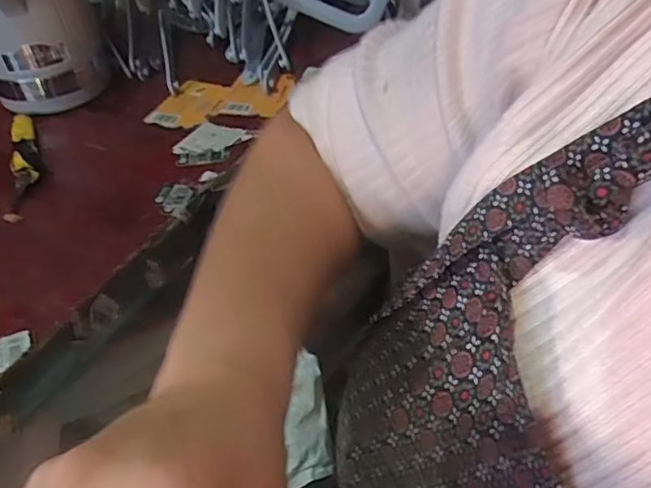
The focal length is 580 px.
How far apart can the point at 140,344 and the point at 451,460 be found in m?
0.488

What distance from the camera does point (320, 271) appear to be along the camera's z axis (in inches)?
11.85

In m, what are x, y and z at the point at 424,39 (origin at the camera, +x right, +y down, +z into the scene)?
(0.046, -0.097, 0.275)

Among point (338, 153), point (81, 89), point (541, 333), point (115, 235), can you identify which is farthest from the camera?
point (81, 89)

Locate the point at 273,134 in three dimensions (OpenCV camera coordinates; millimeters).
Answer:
(-31, -67, 352)

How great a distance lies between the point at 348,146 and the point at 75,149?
0.424 m

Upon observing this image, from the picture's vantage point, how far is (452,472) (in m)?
0.212

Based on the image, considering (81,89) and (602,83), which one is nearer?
(602,83)

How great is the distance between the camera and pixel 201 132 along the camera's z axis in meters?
0.633

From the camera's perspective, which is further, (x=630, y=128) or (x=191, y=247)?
(x=191, y=247)

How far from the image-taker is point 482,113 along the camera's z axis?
0.829 feet

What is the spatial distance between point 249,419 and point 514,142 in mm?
137

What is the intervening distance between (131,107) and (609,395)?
0.624 m

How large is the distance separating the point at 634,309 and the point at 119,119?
1.965 ft

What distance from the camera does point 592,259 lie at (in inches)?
7.84

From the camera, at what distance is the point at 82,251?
489mm

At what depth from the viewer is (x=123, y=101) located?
2.233 ft

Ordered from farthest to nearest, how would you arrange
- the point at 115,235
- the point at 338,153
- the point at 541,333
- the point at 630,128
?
the point at 115,235
the point at 338,153
the point at 541,333
the point at 630,128

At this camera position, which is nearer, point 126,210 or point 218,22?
point 126,210

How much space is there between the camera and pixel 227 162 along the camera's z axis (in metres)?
0.587

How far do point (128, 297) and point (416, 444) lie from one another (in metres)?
0.355

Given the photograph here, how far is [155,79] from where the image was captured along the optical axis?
71.2cm

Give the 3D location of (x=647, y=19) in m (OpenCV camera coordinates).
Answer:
(0.101, -0.071, 0.184)
